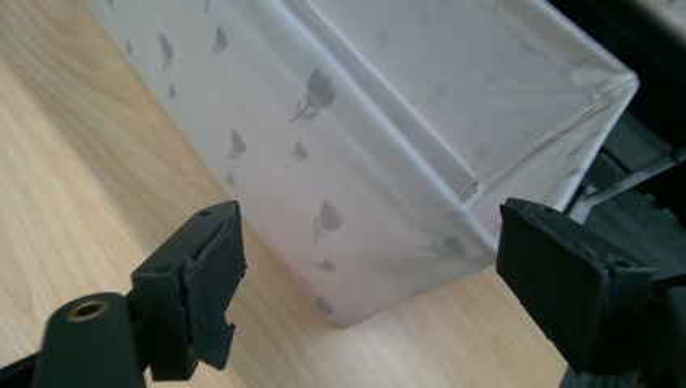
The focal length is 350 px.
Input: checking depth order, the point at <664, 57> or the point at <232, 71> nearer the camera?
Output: point at <232, 71>
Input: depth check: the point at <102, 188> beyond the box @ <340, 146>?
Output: Yes
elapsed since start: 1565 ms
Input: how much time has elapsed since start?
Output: 1565 ms have elapsed since start.
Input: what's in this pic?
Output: A black two-fingered gripper is over a pale, open box-like container with a grey floral pattern, sitting on a light wood-grain surface.
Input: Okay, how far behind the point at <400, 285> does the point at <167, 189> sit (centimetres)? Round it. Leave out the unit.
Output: 10
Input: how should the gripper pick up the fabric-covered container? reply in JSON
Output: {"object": "fabric-covered container", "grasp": "pinch one side wall near the top rim", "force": "gentle", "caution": "the lining is loose and may bunch up or slip"}
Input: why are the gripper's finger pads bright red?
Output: They aren't red, they're black.
